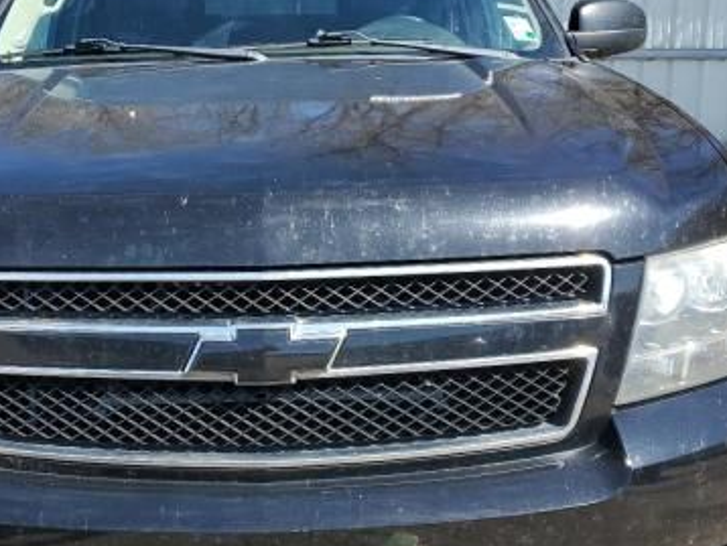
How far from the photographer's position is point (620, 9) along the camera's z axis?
11.3 ft

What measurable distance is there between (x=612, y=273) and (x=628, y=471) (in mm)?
334

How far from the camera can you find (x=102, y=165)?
184 centimetres

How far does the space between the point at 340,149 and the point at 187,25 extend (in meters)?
1.28

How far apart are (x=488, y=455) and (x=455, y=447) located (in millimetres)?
60

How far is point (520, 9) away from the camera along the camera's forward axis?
312 cm

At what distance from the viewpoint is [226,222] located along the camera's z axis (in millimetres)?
1695

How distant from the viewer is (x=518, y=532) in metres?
1.74

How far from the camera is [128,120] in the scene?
6.84 ft

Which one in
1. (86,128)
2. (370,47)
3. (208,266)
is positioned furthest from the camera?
(370,47)

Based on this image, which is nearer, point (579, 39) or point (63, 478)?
point (63, 478)

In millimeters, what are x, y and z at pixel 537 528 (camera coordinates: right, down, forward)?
(282, 418, 1749)

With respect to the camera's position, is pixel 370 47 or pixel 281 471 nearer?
pixel 281 471

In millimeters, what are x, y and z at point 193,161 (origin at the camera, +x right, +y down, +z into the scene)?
(-298, -196, 1829)

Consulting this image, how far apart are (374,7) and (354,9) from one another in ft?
0.21

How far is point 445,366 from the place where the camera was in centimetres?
175

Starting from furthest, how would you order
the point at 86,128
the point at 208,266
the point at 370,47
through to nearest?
1. the point at 370,47
2. the point at 86,128
3. the point at 208,266

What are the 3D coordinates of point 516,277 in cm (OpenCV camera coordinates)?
(25, 1, 177)

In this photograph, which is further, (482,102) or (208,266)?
(482,102)

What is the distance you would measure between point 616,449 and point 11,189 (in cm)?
113

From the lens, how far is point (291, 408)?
1.75m

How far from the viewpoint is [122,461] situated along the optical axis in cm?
176

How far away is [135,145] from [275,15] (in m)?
1.18
